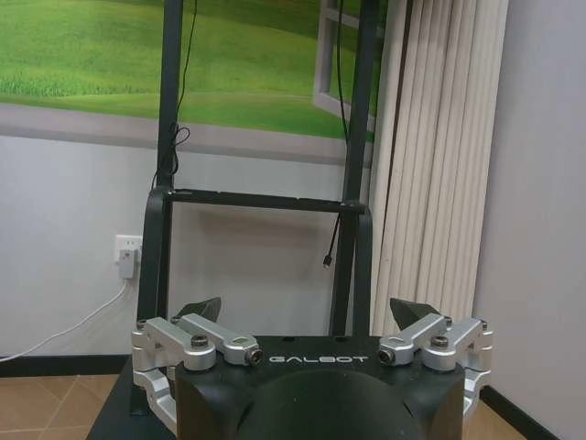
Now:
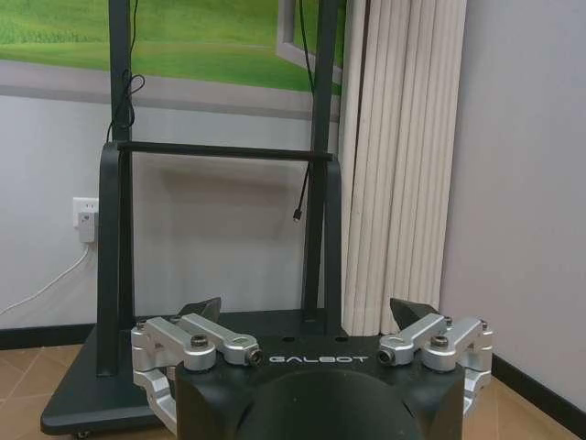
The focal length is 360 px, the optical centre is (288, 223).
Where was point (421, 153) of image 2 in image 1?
[453, 203]
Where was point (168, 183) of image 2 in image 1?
[204, 224]
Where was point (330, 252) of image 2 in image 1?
[360, 303]
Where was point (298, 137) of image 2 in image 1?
[331, 182]
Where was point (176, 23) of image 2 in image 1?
[220, 75]
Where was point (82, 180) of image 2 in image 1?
[126, 219]
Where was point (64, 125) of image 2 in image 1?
[113, 168]
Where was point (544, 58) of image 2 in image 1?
[582, 118]
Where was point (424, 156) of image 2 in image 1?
[456, 205]
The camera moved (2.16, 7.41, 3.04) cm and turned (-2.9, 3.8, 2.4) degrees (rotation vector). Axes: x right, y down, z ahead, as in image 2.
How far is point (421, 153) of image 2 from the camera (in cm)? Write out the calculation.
Same point in image 1: (453, 203)
Lens distortion: small
With the camera's turn undone = (453, 203) rotated by (2.9, -3.8, -2.4) degrees = (424, 179)
Parallax in y = 179 - 153 = 26 px
Pixels from centre = 179 - 223 = -44 px
Depth = (focal length · move down - pixels from centre · move ahead) / parallax = (360 · 7.41 - (-44) · 3.04) / 26 = (2667.6 - (-133.76)) / 26 = 2801.36 / 26 = 107.7 cm
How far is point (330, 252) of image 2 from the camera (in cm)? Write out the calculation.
Same point in image 1: (360, 303)
Lens distortion: small
With the camera's turn undone = (360, 303) rotated by (2.9, -3.8, -2.4) degrees = (338, 281)
Parallax in y = 281 - 252 = 29 px
Pixels from centre = 281 - 223 = 58 px
Depth = (focal length · move down - pixels from centre · move ahead) / parallax = (360 · 7.41 - 58 · 3.04) / 29 = (2667.6 - 176.32) / 29 = 2491.28 / 29 = 85.9 cm
